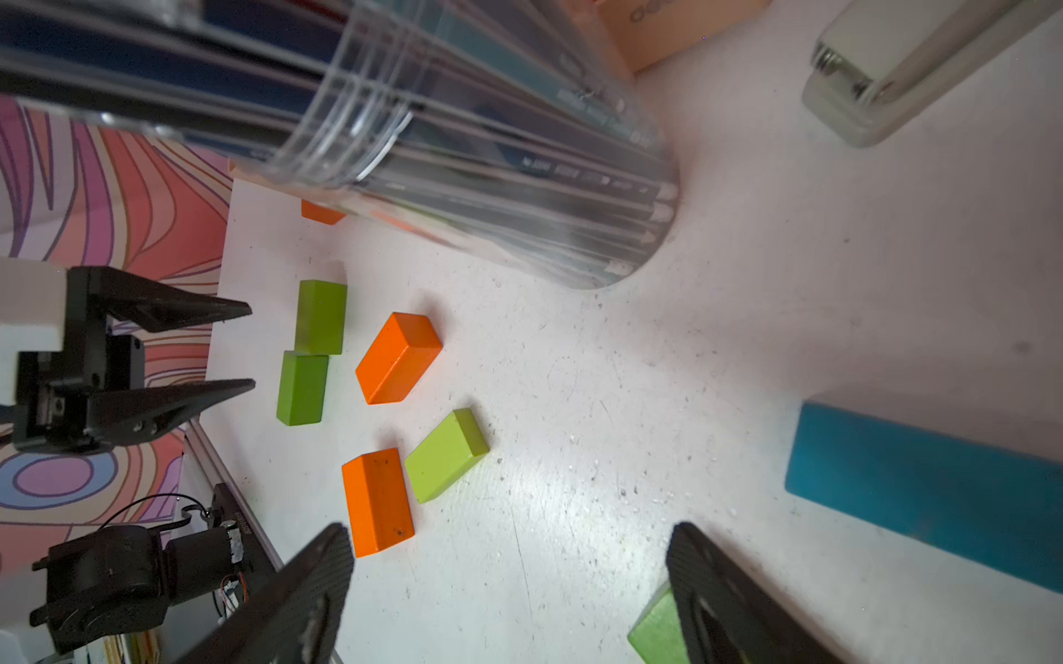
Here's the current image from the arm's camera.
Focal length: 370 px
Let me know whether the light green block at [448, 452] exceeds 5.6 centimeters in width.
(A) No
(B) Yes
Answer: A
